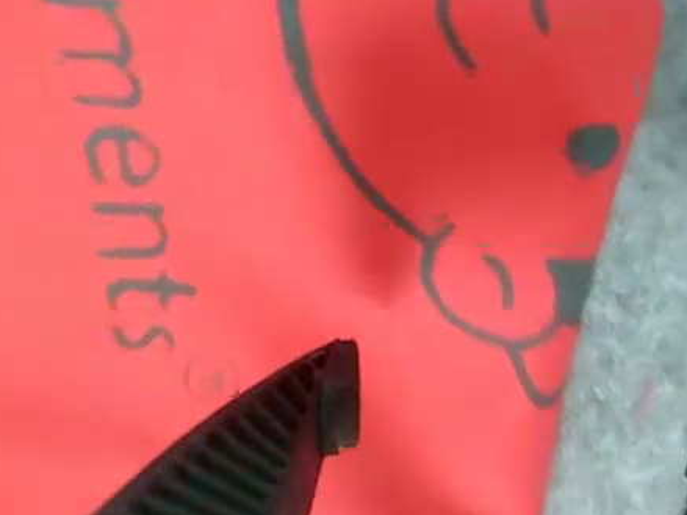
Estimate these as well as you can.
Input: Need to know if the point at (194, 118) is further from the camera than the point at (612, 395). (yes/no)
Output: no
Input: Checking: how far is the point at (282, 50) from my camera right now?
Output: 12.9 cm
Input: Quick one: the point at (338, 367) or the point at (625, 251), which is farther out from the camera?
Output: the point at (625, 251)
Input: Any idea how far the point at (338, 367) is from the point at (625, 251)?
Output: 6.6 cm
